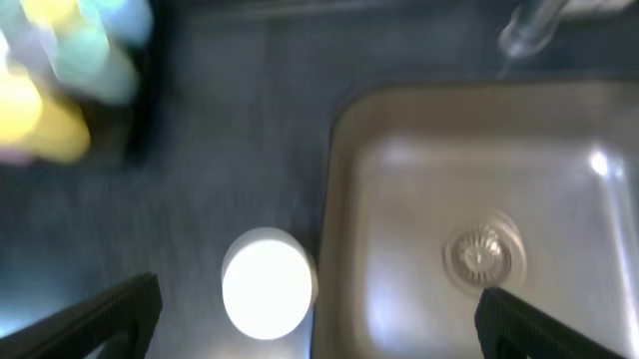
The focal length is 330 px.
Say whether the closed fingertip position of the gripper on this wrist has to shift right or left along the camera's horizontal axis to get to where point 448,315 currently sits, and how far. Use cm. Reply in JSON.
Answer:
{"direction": "right", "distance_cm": 14.0}

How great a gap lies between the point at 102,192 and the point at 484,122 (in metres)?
0.515

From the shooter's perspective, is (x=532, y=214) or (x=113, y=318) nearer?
(x=113, y=318)

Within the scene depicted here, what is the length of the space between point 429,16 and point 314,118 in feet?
0.688

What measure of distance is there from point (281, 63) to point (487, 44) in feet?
0.889

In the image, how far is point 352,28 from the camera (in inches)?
17.95

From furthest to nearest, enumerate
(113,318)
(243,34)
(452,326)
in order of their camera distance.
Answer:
(243,34) > (452,326) > (113,318)

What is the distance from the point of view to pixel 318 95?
0.433 metres

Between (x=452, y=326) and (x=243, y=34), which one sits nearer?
(x=452, y=326)

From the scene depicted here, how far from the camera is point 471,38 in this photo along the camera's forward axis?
41.1cm

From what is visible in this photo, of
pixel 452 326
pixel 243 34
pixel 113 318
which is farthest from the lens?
pixel 243 34

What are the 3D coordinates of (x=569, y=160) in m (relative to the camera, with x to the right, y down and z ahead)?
(0.288, -0.027, 0.372)

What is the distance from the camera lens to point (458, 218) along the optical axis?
384 mm

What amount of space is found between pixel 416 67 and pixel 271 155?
21.8 cm

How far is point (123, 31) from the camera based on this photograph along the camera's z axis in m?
0.466

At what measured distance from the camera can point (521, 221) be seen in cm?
36.9

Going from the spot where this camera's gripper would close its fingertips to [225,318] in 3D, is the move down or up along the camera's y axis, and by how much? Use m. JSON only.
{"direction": "down", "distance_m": 0.122}

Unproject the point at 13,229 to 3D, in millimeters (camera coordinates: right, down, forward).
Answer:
(-444, 67, 469)

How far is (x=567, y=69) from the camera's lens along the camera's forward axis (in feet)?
1.224

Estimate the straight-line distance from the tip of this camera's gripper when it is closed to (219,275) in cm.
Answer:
31.6

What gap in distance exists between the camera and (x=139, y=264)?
40.7 cm

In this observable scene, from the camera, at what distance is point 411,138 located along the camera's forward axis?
399 mm

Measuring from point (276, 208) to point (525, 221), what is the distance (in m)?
0.288

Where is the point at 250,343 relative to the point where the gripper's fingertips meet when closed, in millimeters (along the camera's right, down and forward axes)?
(-75, 143, 250)

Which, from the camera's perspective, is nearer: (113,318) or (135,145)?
(113,318)

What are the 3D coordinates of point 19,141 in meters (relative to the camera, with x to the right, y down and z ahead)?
(-0.362, -0.051, 0.389)

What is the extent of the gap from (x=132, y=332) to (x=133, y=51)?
0.519m
